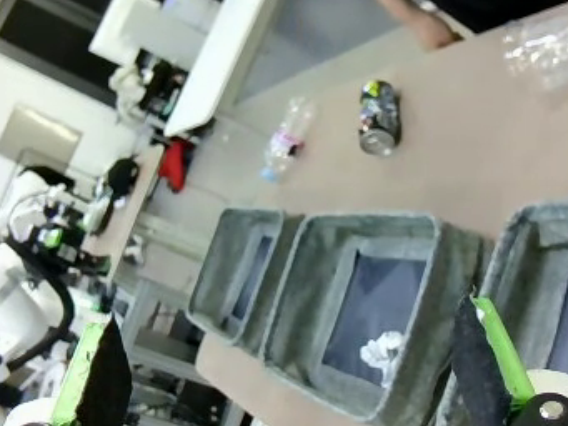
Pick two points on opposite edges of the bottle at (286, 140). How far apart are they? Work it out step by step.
Real span ≈ 17.1 cm
Opposite edges: (267, 178), (308, 100)
Span in the image = √((308 - 267)² + (178 - 100)²) = 88 px
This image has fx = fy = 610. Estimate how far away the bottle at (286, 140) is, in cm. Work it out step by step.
Distance = focal length × real span / span in the image = 610 × 17.1 / 88 = 118.5 cm
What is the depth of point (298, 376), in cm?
77.5
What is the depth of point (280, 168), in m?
1.175
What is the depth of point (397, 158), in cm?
84.8
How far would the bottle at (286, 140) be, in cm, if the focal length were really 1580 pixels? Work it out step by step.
Distance = focal length × real span / span in the image = 1580 × 17.1 / 88 = 307.0 cm
